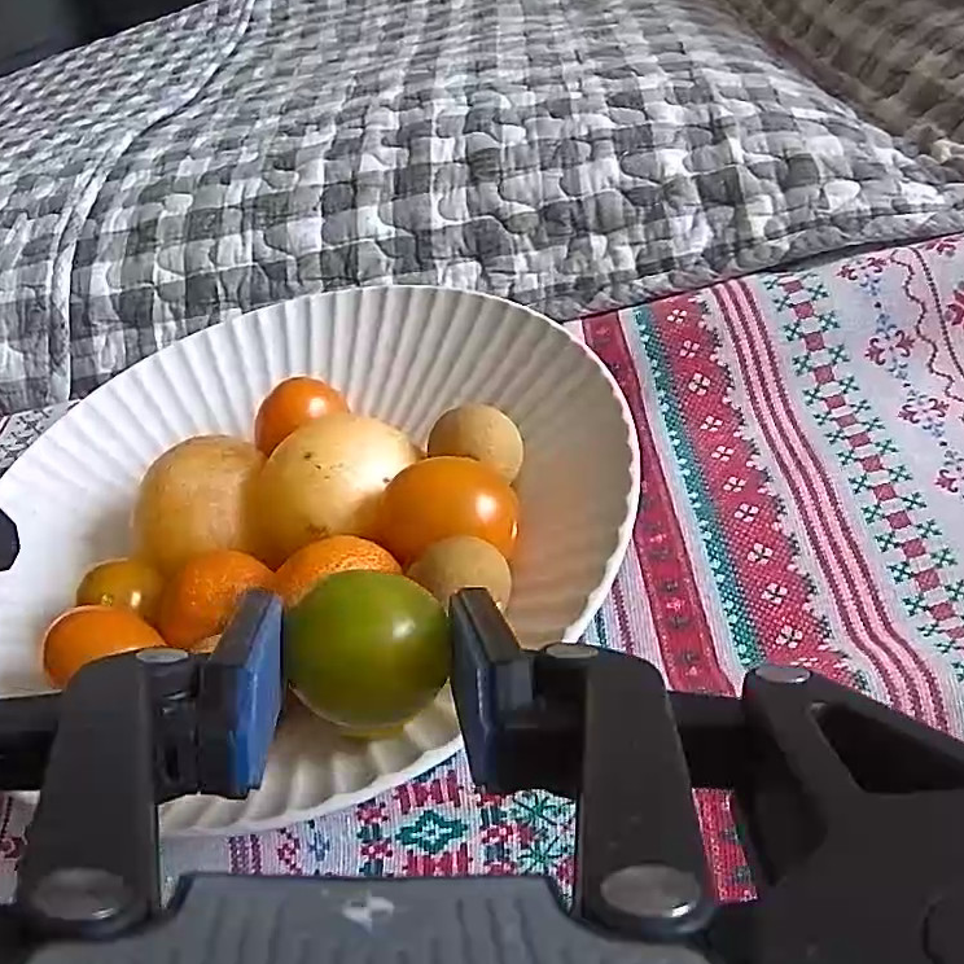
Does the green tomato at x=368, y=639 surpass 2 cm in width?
yes
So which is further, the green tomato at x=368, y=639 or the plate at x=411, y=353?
The more distant is the plate.
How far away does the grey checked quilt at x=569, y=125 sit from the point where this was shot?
Looks like 38.1 cm.
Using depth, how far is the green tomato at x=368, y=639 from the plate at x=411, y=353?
Looks like 14.4 cm.
